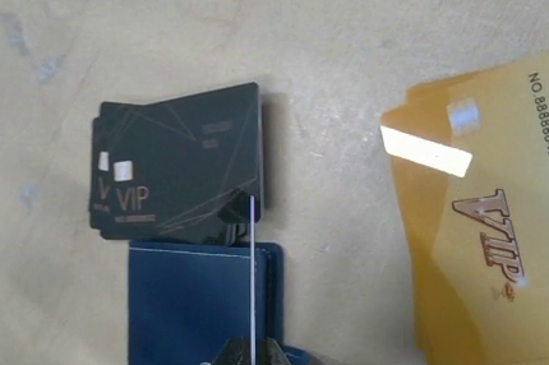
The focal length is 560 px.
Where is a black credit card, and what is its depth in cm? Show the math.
Location: (178, 147)
Edge pixels: (176, 98), (176, 240)
Apparent size = 240 - 98 = 142 px
Physical size: about 6.0 cm
Distance from the camera = focal length * physical size / apparent size = 560 * 6.0 / 142 = 23.7 cm
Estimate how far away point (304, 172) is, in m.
0.214
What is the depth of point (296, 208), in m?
0.216
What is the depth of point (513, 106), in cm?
16.0
